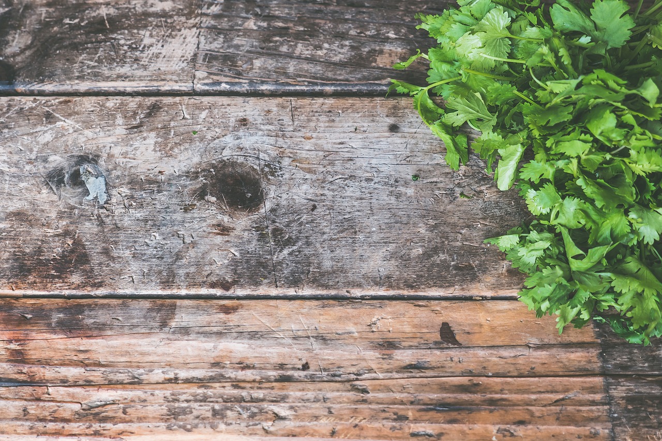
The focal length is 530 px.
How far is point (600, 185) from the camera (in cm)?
25.4
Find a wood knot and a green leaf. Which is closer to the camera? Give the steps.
Wood knot: pixel (233, 186), depth ≈ 31.4 cm
Green leaf: pixel (469, 111), depth ≈ 28.4 cm
Depths: 28.4 < 31.4
Closer to the camera: green leaf
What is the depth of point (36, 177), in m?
0.317
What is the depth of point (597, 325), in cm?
31.1
